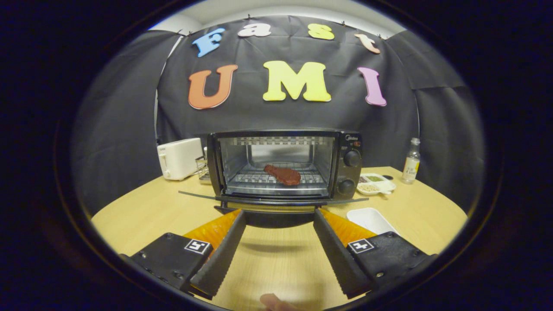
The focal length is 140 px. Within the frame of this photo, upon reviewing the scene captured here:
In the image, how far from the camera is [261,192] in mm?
326

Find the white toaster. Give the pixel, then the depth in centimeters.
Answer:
[179,158], 44.6 centimeters

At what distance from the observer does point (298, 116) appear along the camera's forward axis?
665mm

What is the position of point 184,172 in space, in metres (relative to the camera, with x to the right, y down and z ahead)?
(-0.397, 0.073, 0.475)

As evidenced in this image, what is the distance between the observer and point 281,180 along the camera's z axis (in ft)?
1.153

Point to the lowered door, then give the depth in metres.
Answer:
(271, 199), 0.312 metres

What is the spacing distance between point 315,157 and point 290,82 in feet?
1.586

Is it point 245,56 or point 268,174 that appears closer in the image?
point 268,174

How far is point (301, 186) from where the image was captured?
1.126 feet

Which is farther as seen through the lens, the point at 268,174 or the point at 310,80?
the point at 310,80

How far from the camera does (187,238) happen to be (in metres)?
0.065

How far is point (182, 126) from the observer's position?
0.663 metres

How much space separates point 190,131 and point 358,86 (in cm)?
102.0

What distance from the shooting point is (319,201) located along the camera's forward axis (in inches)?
11.68

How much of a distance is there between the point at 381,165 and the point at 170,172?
1115 mm

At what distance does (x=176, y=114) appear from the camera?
25.25 inches

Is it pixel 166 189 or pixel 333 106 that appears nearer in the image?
pixel 166 189

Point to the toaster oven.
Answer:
(285, 166)

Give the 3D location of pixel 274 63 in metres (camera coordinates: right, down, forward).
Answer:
(-0.031, -0.607, 0.606)

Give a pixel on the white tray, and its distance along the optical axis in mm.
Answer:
(370,219), 200 mm

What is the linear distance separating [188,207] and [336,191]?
1.256 ft
